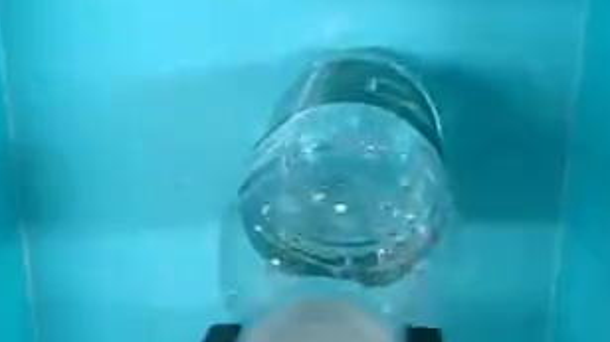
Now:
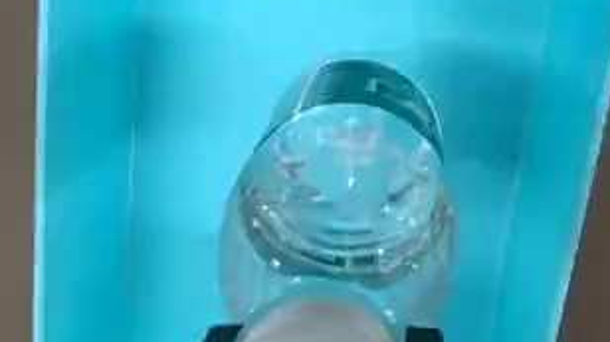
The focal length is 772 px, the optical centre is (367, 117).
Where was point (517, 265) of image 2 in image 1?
[577, 320]
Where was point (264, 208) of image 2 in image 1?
moved
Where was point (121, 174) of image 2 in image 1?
[3, 248]
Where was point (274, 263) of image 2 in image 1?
moved
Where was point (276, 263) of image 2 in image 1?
moved
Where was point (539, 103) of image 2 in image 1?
[586, 86]
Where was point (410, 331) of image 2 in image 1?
on the gripper
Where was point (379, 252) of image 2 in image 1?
moved
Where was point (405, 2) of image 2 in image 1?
out of view
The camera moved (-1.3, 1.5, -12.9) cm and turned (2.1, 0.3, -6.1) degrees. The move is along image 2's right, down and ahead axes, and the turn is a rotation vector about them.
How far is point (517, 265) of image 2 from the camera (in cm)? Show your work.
Match in image 1: (577, 320)
Lens distortion: small
With the camera's turn undone = (577, 320) rotated by (-2.1, -0.3, 6.1) degrees = (550, 371)
Parallax in y = 371 - 265 = 106 px
Pixels from centre = 371 - 117 = 254 px
Depth = (focal length * move down - pixels from centre * move ahead) / parallax = (772 * 1.5 - 254 * (-12.9)) / 106 = (1158 - (-3276.6)) / 106 = 4434.6 / 106 = 41.8 cm
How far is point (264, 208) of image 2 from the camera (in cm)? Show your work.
Match in image 1: it moved, so can't triangulate
Depth by eye: about 18.9 cm
